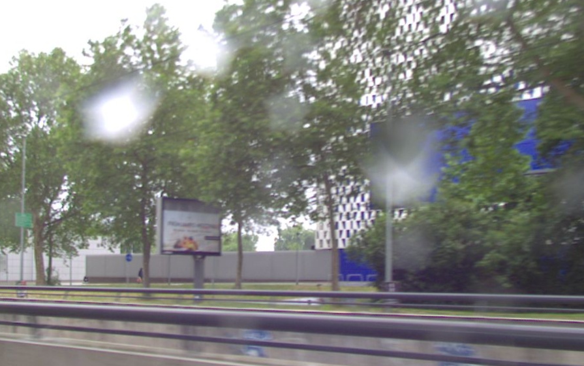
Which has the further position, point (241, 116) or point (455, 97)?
point (241, 116)

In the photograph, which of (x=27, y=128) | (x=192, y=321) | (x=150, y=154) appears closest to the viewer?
(x=192, y=321)

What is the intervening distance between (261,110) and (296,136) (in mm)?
2695

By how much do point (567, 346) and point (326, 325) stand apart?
4.66 meters

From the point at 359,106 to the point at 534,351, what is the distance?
17.9m

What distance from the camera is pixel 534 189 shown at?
38.5 m

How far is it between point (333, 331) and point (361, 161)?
70.7ft

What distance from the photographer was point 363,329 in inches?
521

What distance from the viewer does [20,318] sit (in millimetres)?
19866

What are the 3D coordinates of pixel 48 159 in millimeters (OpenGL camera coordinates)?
(-19081, 1886, -50130)

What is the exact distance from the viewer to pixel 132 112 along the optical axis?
40306mm

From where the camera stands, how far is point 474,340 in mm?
11940

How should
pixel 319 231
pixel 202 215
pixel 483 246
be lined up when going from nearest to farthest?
pixel 202 215, pixel 483 246, pixel 319 231

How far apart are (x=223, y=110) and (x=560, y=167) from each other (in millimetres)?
16451

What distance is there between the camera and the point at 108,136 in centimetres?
3446

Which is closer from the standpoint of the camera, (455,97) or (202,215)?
(455,97)

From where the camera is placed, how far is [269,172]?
1119 inches

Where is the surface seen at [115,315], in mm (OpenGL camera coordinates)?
(-4848, -3514, -17326)

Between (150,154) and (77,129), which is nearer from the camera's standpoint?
(77,129)

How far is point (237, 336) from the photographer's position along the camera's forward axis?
15006 millimetres

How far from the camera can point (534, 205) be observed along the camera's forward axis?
1331 inches

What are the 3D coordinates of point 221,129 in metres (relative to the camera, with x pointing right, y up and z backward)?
(-2.96, 2.16, -27.38)

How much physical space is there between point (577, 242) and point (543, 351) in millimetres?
27849
